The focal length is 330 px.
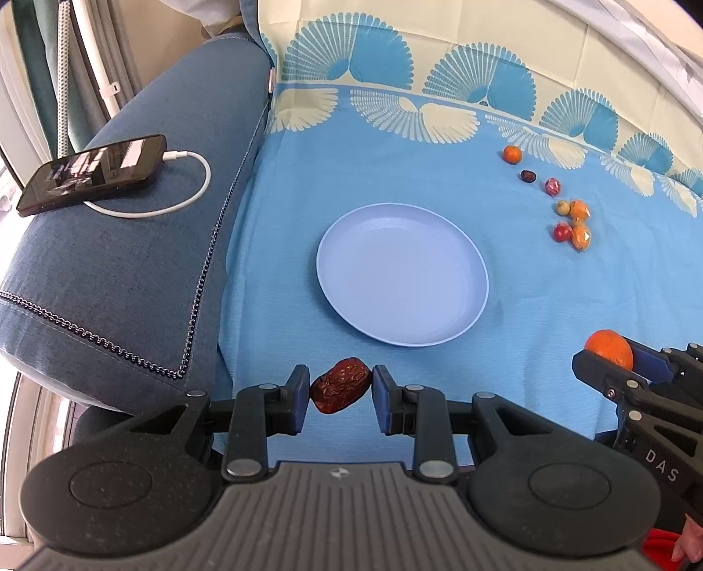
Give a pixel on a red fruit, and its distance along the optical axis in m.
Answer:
[561,232], 0.431 m

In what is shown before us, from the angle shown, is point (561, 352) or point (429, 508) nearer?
point (429, 508)

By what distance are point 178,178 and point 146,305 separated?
13.2 centimetres

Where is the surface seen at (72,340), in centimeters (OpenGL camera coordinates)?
(-19.1, -3.3, -17.0)

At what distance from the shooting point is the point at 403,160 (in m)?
0.522

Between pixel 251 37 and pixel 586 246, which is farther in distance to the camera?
pixel 251 37

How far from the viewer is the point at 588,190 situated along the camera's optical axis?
0.519 m

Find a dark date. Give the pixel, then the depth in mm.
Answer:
(528, 176), 503 mm

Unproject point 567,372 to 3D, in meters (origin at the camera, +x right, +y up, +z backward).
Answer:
(0.275, -0.097, -0.323)

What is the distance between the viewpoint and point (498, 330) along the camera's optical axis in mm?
353

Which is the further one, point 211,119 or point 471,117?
point 471,117

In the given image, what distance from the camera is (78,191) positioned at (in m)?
0.208

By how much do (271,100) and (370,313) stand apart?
48.5 cm

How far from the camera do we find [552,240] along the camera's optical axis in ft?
1.449

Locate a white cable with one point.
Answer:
[208, 174]

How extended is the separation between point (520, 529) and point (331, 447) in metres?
0.271

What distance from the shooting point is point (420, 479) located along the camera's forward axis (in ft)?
0.191

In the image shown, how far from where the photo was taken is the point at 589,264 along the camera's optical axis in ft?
1.374

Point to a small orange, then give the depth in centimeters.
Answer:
(512, 154), 52.3 centimeters

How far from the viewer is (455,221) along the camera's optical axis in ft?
1.479

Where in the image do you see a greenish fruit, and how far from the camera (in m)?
[561,207], 0.467 m

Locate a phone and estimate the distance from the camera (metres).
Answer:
[95,174], 0.221 metres

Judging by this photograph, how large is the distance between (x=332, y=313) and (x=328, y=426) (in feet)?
0.402
